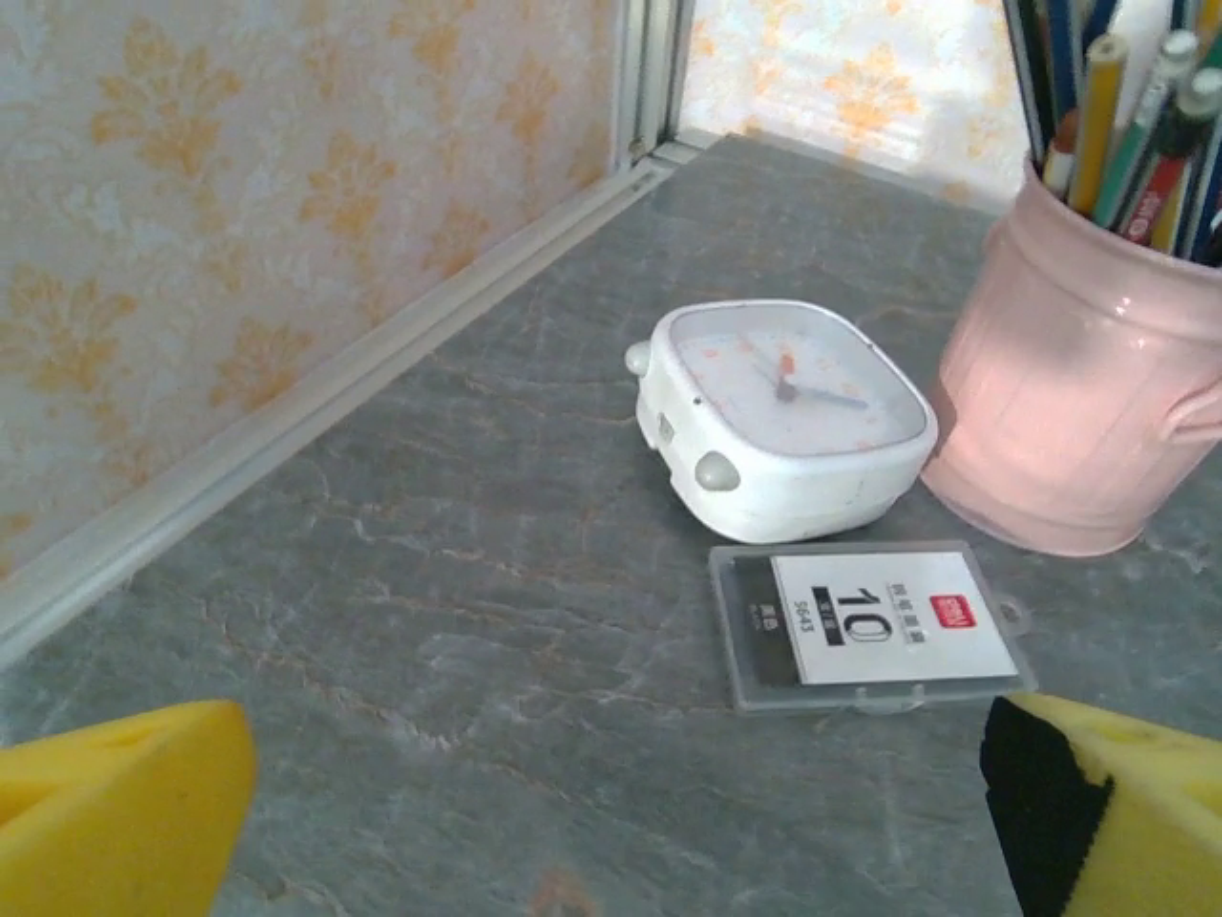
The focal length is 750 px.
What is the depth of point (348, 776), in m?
0.202
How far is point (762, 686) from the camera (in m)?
0.215
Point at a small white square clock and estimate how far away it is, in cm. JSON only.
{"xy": [787, 417], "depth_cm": 25.7}
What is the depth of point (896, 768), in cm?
21.1
